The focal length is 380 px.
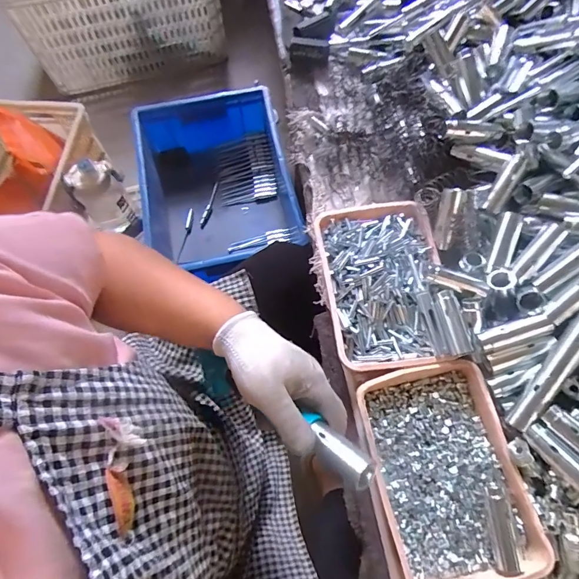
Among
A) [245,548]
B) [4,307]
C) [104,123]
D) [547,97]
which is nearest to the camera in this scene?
[4,307]

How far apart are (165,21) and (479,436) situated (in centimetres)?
144.4

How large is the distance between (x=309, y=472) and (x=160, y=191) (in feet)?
2.297

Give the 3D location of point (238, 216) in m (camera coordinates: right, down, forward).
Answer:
(-0.119, -0.170, 0.884)

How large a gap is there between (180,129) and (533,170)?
734 mm

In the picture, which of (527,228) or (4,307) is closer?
(4,307)

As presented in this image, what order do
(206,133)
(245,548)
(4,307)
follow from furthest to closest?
(206,133) > (245,548) > (4,307)

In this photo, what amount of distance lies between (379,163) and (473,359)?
0.946 feet

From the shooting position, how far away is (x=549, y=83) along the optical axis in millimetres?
436

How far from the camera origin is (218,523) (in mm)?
378

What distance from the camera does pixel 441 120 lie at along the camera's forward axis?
46.6 centimetres

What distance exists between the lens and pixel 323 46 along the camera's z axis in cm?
59.1

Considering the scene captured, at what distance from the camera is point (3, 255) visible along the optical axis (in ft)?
0.775

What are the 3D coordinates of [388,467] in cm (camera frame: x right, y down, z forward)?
(10.4, 18.7, 40.2)

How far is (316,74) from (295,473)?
2.462 ft

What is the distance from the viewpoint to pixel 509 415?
0.387 meters

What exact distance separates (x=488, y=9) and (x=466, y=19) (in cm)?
4.6

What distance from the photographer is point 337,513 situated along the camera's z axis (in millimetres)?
711

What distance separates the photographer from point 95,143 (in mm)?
1091

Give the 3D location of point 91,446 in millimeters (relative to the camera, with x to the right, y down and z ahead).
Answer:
(-124, 99, 239)

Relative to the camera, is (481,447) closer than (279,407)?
No

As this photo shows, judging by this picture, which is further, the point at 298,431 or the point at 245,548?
the point at 245,548

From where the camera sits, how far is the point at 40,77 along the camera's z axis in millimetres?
1330
